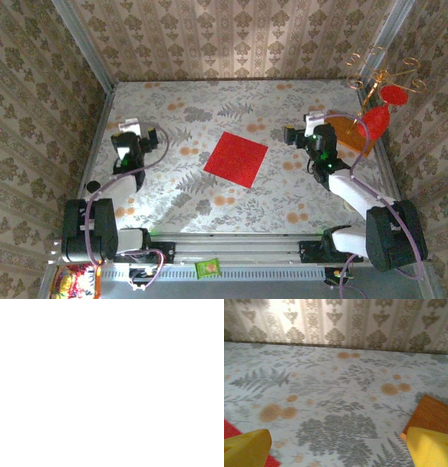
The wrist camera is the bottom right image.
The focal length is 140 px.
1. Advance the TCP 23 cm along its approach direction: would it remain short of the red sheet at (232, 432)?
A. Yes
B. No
B
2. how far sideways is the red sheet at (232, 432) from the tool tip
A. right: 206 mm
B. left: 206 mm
B
